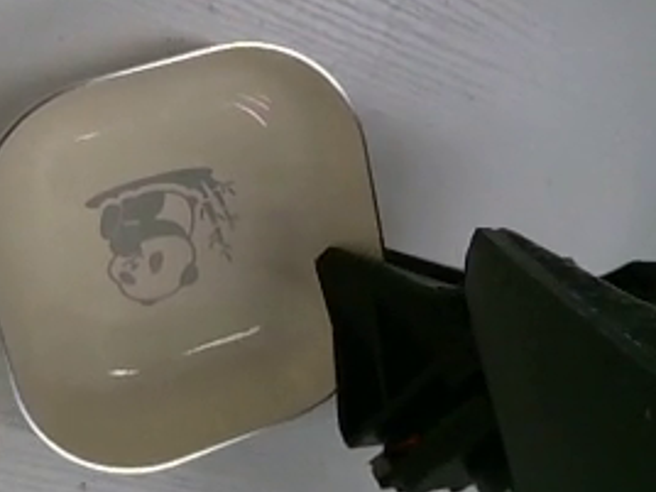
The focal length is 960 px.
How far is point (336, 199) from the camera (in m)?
0.38
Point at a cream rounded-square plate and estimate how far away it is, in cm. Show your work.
Location: (157, 209)
Opposite edges: (133, 69), (241, 438)
Span in the image = √((241 − 133)² + (438 − 69)²) = 384 px
True span ≈ 15.0 cm
Distance from the camera = focal length × true span ÷ span in the image = 960 × 15.0 ÷ 384 = 37.5 cm
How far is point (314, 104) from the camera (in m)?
0.37
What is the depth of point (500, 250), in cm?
13.6
